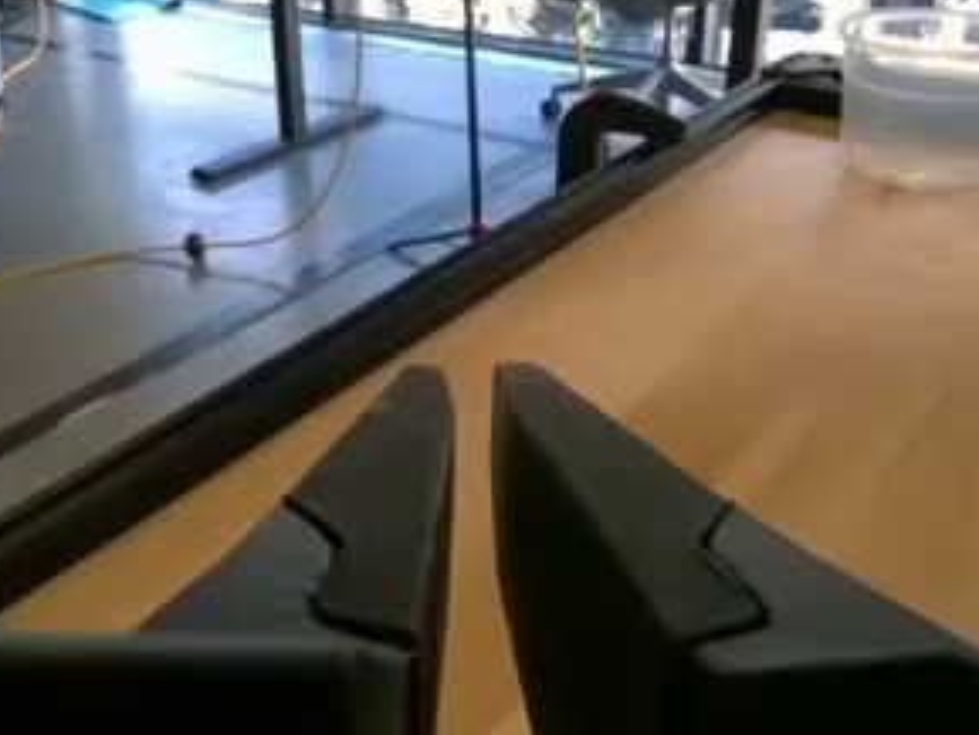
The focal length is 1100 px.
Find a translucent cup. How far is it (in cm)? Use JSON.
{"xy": [933, 76], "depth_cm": 59.7}
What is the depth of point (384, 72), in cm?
376.1
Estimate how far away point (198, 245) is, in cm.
256.0
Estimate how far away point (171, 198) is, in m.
2.868
